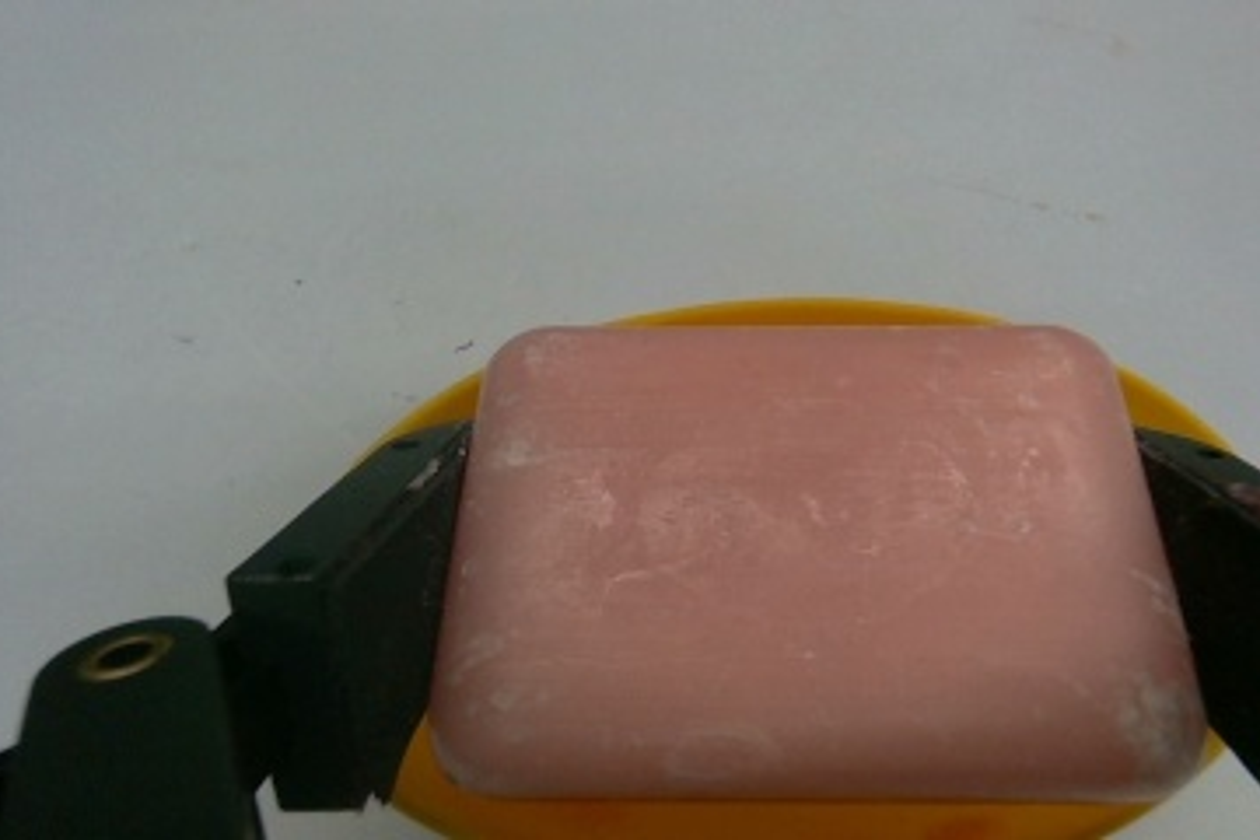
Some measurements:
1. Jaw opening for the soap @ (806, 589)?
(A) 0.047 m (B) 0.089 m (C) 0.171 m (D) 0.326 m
(A)
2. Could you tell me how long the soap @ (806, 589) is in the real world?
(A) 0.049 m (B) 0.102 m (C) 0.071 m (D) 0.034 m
(C)
